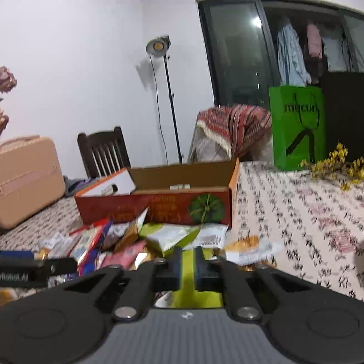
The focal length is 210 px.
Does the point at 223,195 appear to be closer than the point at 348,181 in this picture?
Yes

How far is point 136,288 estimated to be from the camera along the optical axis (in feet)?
0.22

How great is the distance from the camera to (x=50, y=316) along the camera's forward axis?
4.3 centimetres

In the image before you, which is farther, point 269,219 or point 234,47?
point 234,47

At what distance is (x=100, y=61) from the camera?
1179 millimetres

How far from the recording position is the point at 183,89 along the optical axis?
184.8 centimetres

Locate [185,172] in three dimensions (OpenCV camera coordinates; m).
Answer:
(0.009, -0.028, 0.561)

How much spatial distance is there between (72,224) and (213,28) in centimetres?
225.4

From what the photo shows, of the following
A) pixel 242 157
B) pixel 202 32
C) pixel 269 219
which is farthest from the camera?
pixel 202 32

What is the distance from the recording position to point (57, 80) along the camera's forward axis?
84.0cm

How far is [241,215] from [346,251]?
0.20 m

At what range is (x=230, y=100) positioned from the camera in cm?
198.7

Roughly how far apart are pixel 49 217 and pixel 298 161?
78.0 centimetres

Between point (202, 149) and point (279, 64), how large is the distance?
1.97 metres

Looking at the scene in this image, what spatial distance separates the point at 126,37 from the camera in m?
1.49

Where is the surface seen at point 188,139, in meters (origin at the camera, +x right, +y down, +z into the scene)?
(0.061, -0.405, 1.946)

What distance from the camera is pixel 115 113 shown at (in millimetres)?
1376
